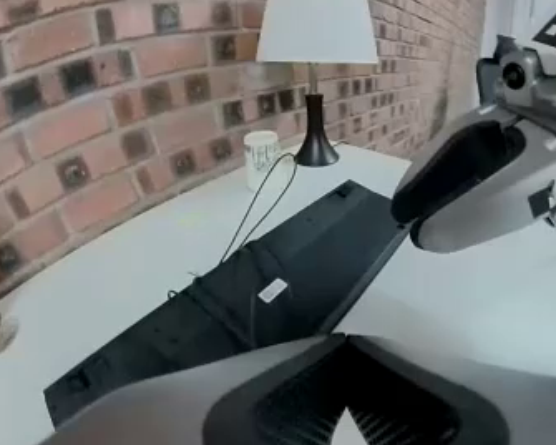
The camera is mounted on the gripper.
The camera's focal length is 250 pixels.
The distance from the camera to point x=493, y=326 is 0.168 m.
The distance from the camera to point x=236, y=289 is 0.231 m.
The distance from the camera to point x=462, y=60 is 1.347 m.
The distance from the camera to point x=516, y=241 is 0.237 m.
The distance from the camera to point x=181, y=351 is 0.188 m.
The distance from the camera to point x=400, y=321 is 0.201 m.
